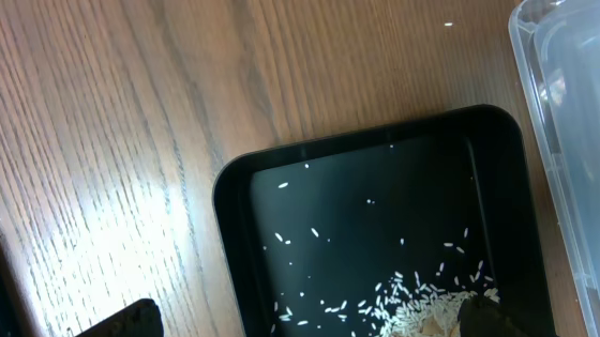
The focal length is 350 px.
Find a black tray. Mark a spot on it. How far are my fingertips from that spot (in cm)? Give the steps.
Where the fingertips would meet: at (306, 316), depth ~ 9.5 cm
Black tray: at (438, 169), depth ~ 24.3 cm
Forward = object depth - fingertip depth = 24.3 - 9.5 = 14.8 cm
Right of the fingertips ~ 9.1 cm
Down from the fingertips ~ -5.0 cm
Straight-line distance = sqrt(forward**2 + right**2 + down**2) = sqrt(14.8**2 + 9.1**2 + (-5.0)**2) = 18.1 cm
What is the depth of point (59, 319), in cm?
22.6
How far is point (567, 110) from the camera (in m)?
0.24
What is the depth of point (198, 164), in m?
0.23
